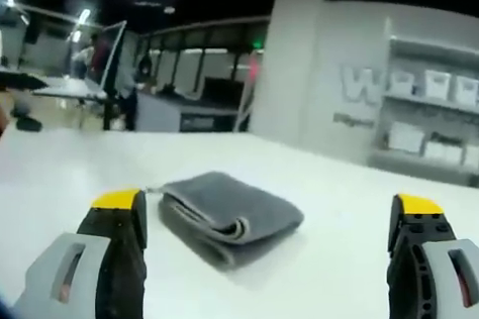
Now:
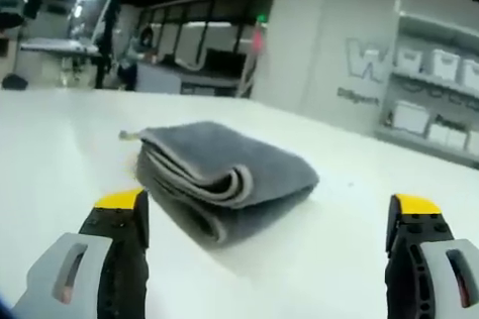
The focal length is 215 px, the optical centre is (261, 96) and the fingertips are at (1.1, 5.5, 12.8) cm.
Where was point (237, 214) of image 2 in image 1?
[241, 246]
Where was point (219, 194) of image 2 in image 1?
[228, 235]
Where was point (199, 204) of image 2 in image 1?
[213, 241]
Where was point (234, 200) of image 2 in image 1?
[239, 239]
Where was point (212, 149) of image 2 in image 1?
[219, 197]
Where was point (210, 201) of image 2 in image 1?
[221, 239]
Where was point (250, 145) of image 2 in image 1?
[249, 192]
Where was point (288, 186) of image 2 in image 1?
[279, 225]
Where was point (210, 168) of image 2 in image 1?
[220, 214]
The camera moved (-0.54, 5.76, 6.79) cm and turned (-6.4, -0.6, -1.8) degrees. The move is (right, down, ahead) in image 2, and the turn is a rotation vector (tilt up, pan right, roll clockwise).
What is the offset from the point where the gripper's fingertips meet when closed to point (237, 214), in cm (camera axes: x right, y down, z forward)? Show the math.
Same point in image 1: (241, 246)
Lens distortion: too large to triangulate
Depth ≈ 19.3 cm
Right of the camera ≈ -2.4 cm
Down from the camera ≈ 12.1 cm
From the fingertips = (right, down, depth) - fingertips = (-2.4, 12.1, 19.3) - (1.1, 5.5, 12.8) = (-3.5, 6.6, 6.5) cm
Is that point where the fingertips would close? no
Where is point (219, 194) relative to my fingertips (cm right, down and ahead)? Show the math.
Same point in image 1: (228, 235)
Lens distortion: too large to triangulate
Depth ≈ 16.3 cm
Right of the camera ≈ -3.4 cm
Down from the camera ≈ 8.2 cm
From the fingertips = (right, down, depth) - fingertips = (-3.4, 8.2, 16.3) - (1.1, 5.5, 12.8) = (-4.5, 2.7, 3.5) cm
Is that point where the fingertips would close? no
